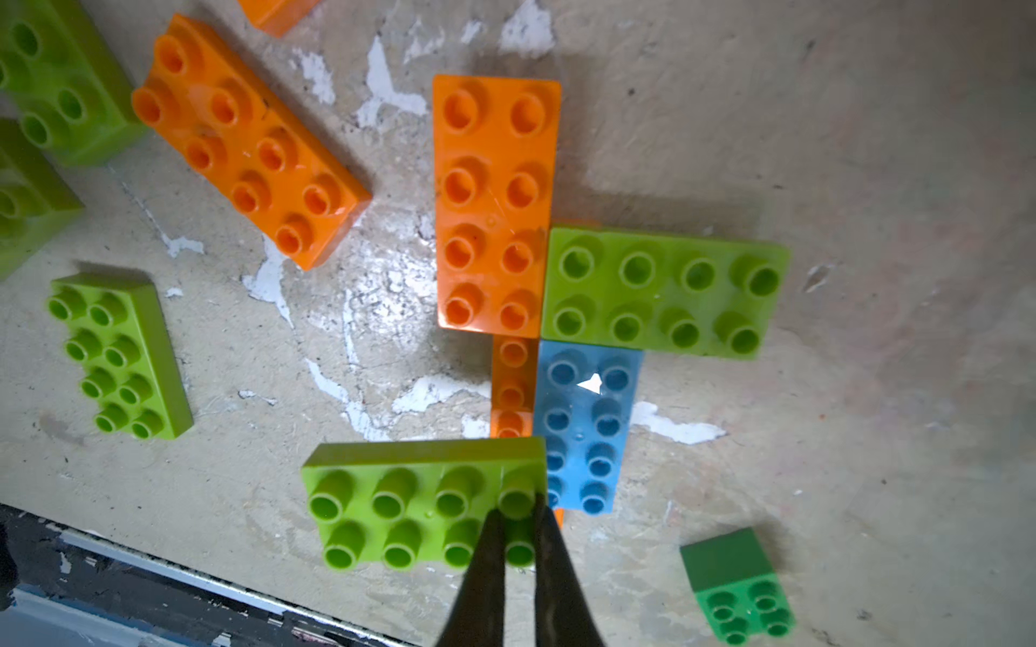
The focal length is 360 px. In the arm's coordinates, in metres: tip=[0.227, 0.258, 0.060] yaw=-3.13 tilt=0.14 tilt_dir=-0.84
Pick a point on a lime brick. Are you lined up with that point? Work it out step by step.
Lime brick: at (664, 291)
Where the gripper would land: (527, 433)
Gap right in the picture ≈ 0.038 m
Gap up in the picture ≈ 0.053 m
Picture right, in the arm's axes = (cos(yaw), sin(yaw)) = (cos(-3.13), sin(-3.13)) = (-1.000, -0.012)
Picture up, in the arm's axes = (-sin(yaw), cos(yaw)) = (0.012, -1.000)
Move = gap right × picture right + gap up × picture up = 0.038 × (-1.000, -0.012) + 0.053 × (0.012, -1.000) = (-0.037, -0.053) m
Target = tip + move = (0.227, 0.258) + (-0.037, -0.053) = (0.190, 0.205) m
Distance to move = √((-0.037)² + (-0.053)²) = 0.065 m
Lined up (within 0.02 m)? 0.065 ≥ 0.02, so no
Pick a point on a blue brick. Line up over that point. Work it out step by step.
Blue brick: at (586, 432)
Where the gripper would land: (527, 433)
Gap right in the picture ≈ 0.019 m
Gap up in the picture ≈ 0.006 m
Picture right, in the arm's axes = (cos(yaw), sin(yaw)) = (cos(-3.13), sin(-3.13)) = (-1.000, -0.012)
Picture up, in the arm's axes = (-sin(yaw), cos(yaw)) = (0.012, -1.000)
Move = gap right × picture right + gap up × picture up = 0.019 × (-1.000, -0.012) + 0.006 × (0.012, -1.000) = (-0.019, -0.006) m
Target = tip + move = (0.227, 0.258) + (-0.019, -0.006) = (0.208, 0.252) m
Distance to move = √((-0.019)² + (-0.006)²) = 0.01992 m
Lined up to begin with (within 0.02 m)? 0.01992 < 0.02, so yes
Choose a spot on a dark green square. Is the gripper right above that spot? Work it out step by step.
Dark green square: at (734, 583)
Where the gripper would land: (527, 433)
Gap right in the picture ≈ 0.081 m
Gap up in the picture ≈ -0.058 m
Picture right, in the arm's axes = (cos(yaw), sin(yaw)) = (cos(-3.13), sin(-3.13)) = (-1.000, -0.012)
Picture up, in the arm's axes = (-sin(yaw), cos(yaw)) = (0.012, -1.000)
Move = gap right × picture right + gap up × picture up = 0.081 × (-1.000, -0.012) + (-0.058) × (0.012, -1.000) = (-0.082, 0.057) m
Target = tip + move = (0.227, 0.258) + (-0.082, 0.057) = (0.145, 0.315) m
Distance to move = √((-0.082)² + 0.057²) = 0.100 m
Lined up (within 0.02 m)? 0.100 ≥ 0.02, so no
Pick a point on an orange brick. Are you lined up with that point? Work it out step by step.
Orange brick: at (497, 206)
Where the gripper would land: (527, 433)
Gap right in the picture ≈ -0.009 m
Gap up in the picture ≈ 0.073 m
Picture right, in the arm's axes = (cos(yaw), sin(yaw)) = (cos(-3.13), sin(-3.13)) = (-1.000, -0.012)
Picture up, in the arm's axes = (-sin(yaw), cos(yaw)) = (0.012, -1.000)
Move = gap right × picture right + gap up × picture up = -0.009 × (-1.000, -0.012) + 0.073 × (0.012, -1.000) = (0.010, -0.073) m
Target = tip + move = (0.227, 0.258) + (0.010, -0.073) = (0.237, 0.185) m
Distance to move = √(0.010² + (-0.073)²) = 0.074 m
Lined up (within 0.02 m)? 0.074 ≥ 0.02, so no
